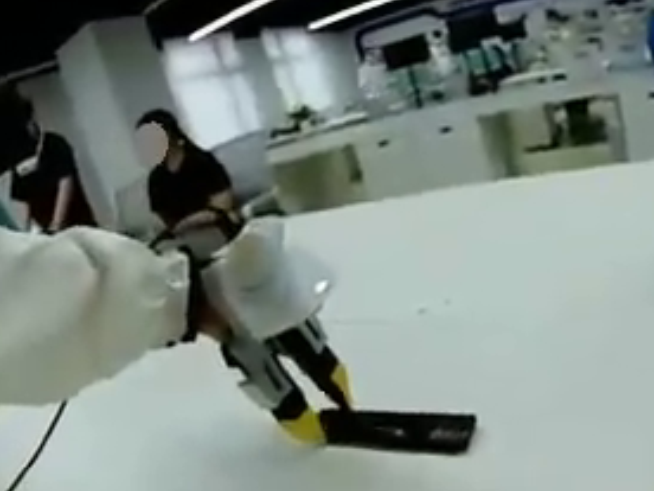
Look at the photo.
Seen from the camera, the spot at [150, 485] lies at a depth of 42 cm.
The camera depth at the spot at [624, 421] is 32 cm.
The camera depth at the spot at [328, 219] is 117 cm.
Measured from the camera, the farther of the spot at [174, 314] and the spot at [406, 141] is the spot at [406, 141].
The distance from the camera to the spot at [420, 321] is 58 cm.
In camera coordinates, the spot at [517, 278] has a depth of 60 cm.
A straight line from the spot at [406, 141] to the spot at [420, 321] would be 215 cm long.
